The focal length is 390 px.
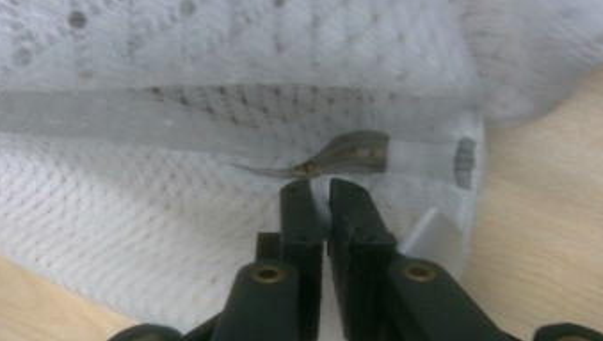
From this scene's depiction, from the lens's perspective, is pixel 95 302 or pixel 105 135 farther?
pixel 95 302

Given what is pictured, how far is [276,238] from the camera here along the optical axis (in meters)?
0.085

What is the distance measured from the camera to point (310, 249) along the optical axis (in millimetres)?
75

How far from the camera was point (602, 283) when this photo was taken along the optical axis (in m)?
0.118

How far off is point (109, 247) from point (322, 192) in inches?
3.75

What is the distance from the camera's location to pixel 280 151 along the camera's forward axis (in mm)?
123

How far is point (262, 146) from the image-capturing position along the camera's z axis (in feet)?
0.408

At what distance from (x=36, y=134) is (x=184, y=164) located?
0.063 m

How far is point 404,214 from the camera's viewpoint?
109mm

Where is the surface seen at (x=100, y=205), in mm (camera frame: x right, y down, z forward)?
(-78, 13, 145)

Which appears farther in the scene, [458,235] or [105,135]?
[105,135]

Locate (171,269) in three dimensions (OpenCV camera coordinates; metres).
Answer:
(-0.047, 0.036, 0.138)

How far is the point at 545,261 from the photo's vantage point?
0.401 feet

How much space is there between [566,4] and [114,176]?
145mm

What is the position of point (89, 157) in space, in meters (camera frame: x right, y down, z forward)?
(-0.080, -0.005, 0.142)

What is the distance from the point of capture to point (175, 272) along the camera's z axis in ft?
0.451

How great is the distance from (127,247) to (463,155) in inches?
4.76

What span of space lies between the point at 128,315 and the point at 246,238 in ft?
0.206

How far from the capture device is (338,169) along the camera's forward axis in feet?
0.391

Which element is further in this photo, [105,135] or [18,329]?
[18,329]

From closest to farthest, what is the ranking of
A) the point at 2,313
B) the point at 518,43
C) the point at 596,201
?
the point at 518,43, the point at 596,201, the point at 2,313

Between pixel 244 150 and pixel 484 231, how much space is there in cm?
8.0

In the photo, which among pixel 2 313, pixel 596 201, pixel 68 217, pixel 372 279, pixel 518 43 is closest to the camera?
pixel 372 279
